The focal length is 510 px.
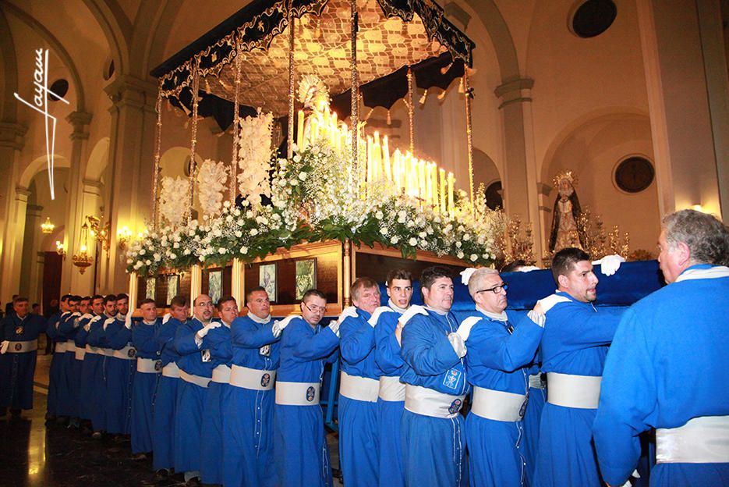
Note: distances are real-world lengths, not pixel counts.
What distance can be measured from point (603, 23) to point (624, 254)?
7.03 m

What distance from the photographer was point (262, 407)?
16.7 feet

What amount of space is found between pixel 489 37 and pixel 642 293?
573 inches

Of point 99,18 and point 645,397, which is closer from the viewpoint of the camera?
point 645,397

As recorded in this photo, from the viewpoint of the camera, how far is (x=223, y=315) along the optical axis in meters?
5.73

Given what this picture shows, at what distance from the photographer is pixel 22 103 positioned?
2088 centimetres

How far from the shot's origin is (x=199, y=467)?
5.50m

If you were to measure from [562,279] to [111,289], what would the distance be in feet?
46.0

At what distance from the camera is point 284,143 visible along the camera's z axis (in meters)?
10.8

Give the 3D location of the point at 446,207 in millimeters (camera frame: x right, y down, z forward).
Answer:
(1321, -585, 8148)

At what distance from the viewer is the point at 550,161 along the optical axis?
1562 cm

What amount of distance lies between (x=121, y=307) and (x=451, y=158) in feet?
25.5

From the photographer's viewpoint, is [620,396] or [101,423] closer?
[620,396]

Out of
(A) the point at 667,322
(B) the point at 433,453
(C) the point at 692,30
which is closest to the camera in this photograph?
(A) the point at 667,322

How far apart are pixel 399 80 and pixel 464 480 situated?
7906 mm

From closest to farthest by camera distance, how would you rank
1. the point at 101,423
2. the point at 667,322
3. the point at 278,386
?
1. the point at 667,322
2. the point at 278,386
3. the point at 101,423

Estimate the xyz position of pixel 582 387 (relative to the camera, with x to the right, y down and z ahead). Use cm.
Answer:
(138, 92, 321)

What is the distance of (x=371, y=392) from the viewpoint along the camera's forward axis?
174 inches

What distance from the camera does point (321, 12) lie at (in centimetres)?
711

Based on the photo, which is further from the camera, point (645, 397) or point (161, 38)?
point (161, 38)

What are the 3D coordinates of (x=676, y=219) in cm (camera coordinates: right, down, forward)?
(147, -11, 238)

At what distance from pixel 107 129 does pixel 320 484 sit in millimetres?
17213

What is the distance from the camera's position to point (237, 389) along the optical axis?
201 inches
